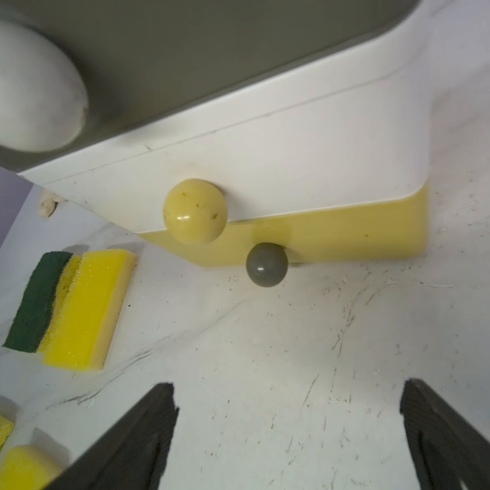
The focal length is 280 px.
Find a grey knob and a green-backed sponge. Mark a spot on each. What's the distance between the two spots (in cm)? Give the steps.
Grey knob: pixel (267, 259), depth ≈ 17.8 cm
Green-backed sponge: pixel (46, 290), depth ≈ 32.9 cm
Offset across the image ≈ 27.8 cm
Depth offset = 32.9 - 17.8 = 15.1 cm
Straight-line distance = sqrt(offset across the image^2 + depth offset^2) = sqrt(27.8^2 + 15.1^2) = 31.6 cm
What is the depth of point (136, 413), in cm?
7.7
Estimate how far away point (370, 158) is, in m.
0.10
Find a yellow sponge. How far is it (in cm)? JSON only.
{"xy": [79, 339], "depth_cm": 27.1}
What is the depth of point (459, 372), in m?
0.15
